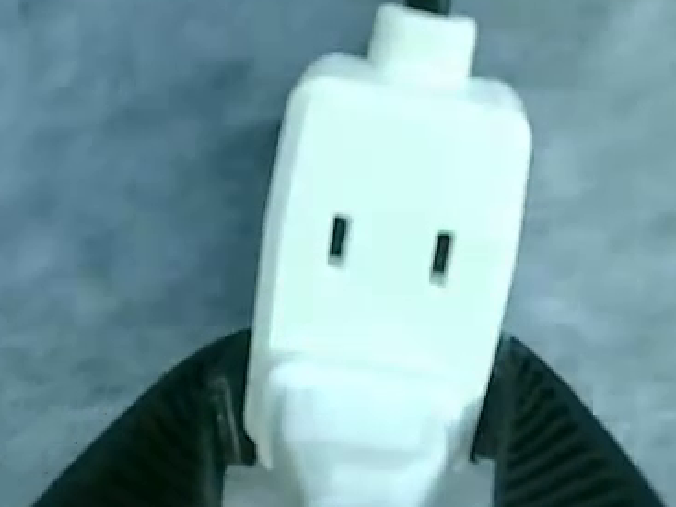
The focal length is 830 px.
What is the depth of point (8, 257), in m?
0.118
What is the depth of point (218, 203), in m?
0.115
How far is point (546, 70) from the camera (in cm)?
11.0
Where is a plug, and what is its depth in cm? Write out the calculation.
Location: (398, 188)
Opposite edges: (255, 309), (494, 353)
Span in the image = √((494 - 255)² + (353 - 309)²) = 243 px
Physical span ≈ 2.9 cm
Depth = focal length × physical span / span in the image = 830 × 2.9 / 243 = 9.9 cm
